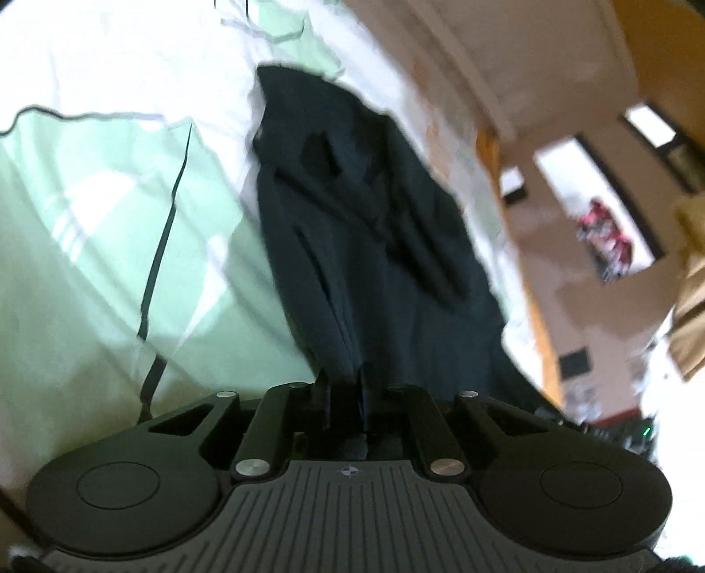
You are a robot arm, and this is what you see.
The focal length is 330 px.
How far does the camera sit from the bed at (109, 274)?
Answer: 4.3 inches
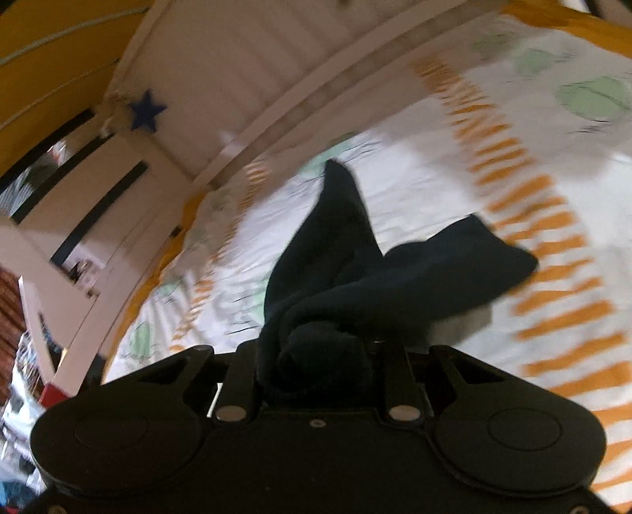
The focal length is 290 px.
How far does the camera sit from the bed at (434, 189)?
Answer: 16.5 inches
